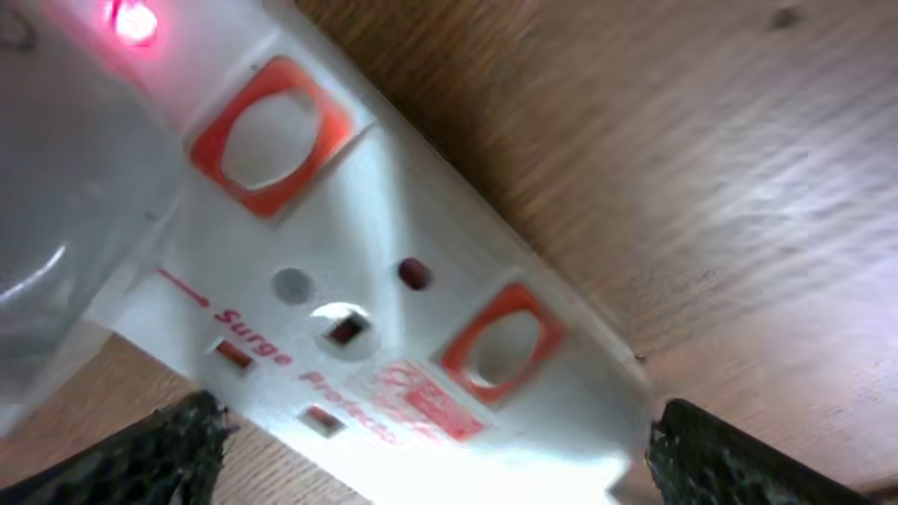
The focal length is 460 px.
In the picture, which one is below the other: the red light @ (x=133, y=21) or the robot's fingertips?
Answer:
The robot's fingertips
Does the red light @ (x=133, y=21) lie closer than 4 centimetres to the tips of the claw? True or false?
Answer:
False
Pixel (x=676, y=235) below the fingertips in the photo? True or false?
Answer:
False
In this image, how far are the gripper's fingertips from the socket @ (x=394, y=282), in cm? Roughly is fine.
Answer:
~3 centimetres
